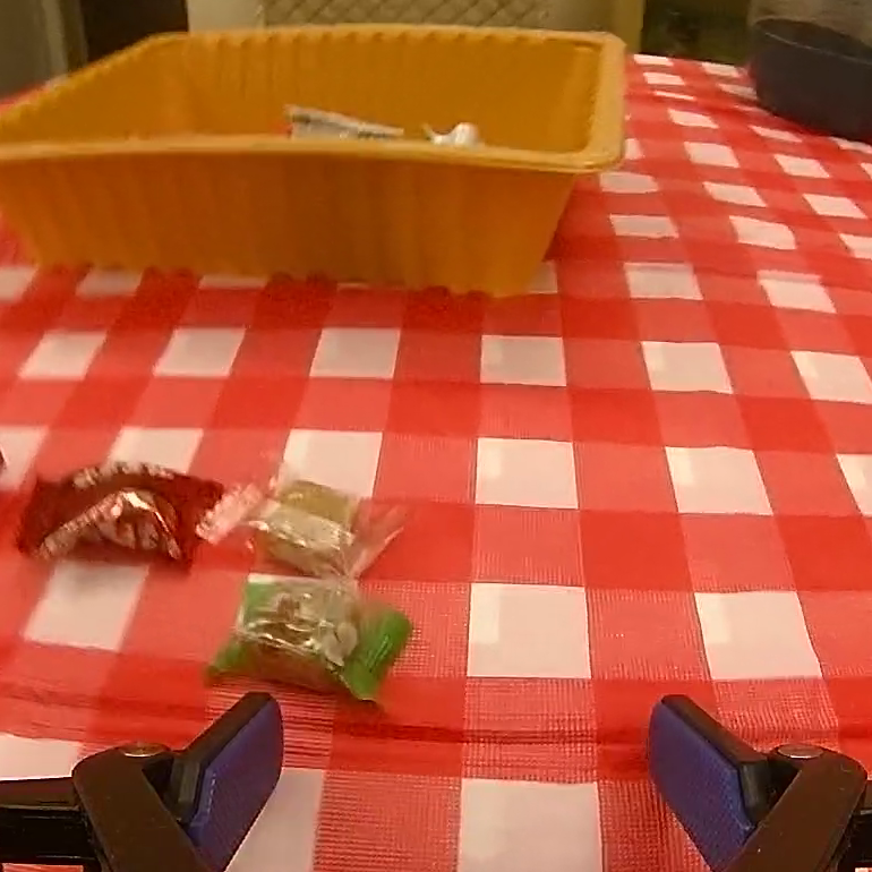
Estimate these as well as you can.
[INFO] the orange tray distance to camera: 27 cm
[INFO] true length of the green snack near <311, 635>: 4 cm
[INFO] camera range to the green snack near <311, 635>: 18 cm
